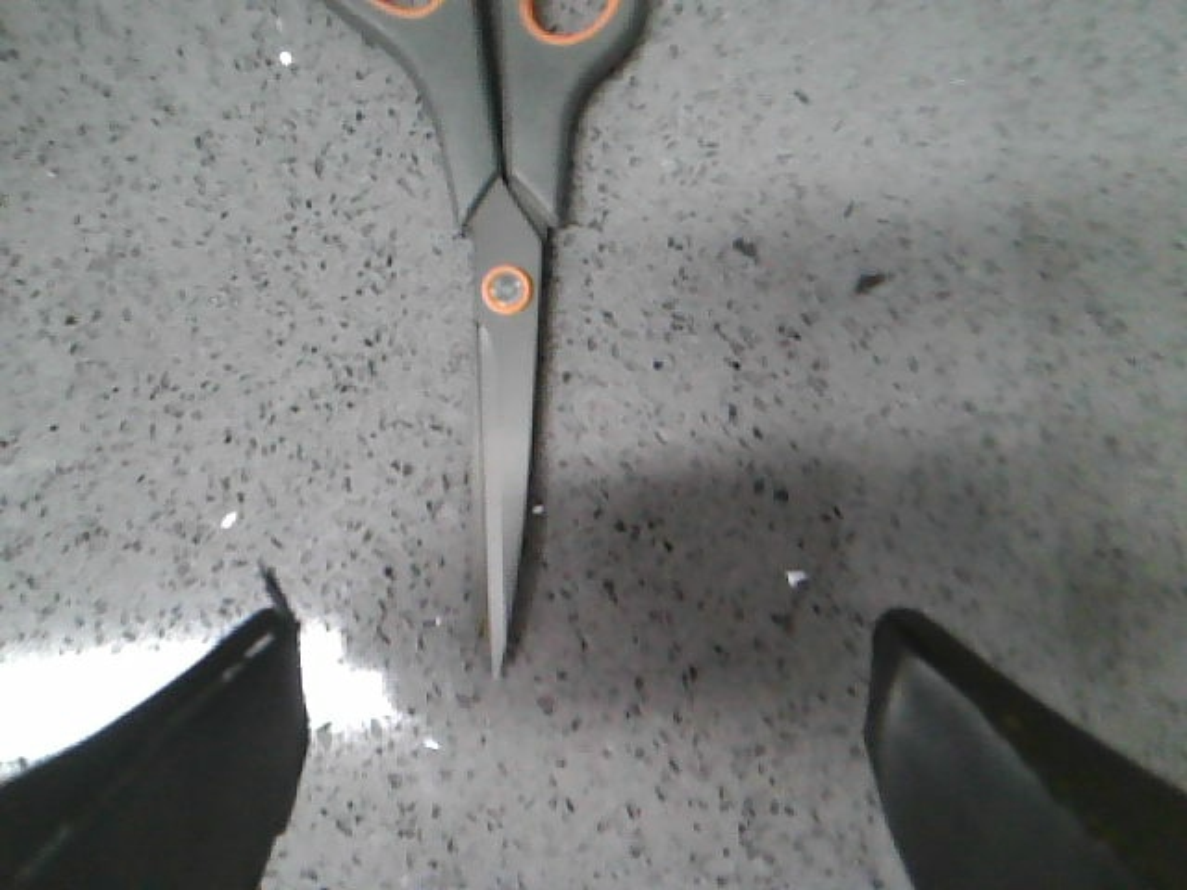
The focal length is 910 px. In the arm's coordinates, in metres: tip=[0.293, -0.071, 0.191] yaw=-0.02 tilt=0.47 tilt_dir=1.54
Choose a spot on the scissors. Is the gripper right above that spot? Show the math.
Scissors: at (505, 84)
Where the gripper would land: (601, 613)
Offset right in the image ≈ -0.017 m
Offset up in the image ≈ 0.116 m
Image right, in the arm's axes = (cos(yaw), sin(yaw)) = (cos(-0.02), sin(-0.02)) = (1.000, -0.020)
Image up, in the arm's axes = (-sin(yaw), cos(yaw)) = (0.020, 1.000)
Move = offset right × image right + offset up × image up = -0.017 × (1.000, -0.020) + 0.116 × (0.020, 1.000) = (-0.015, 0.116) m
New position = tip + move = (0.293, -0.071) + (-0.015, 0.116) = (0.278, 0.045) m
Length of the move = √((-0.015)² + 0.116²) = 0.117 m
Lined up (within 0.02 m)? 0.117 ≥ 0.02, so no
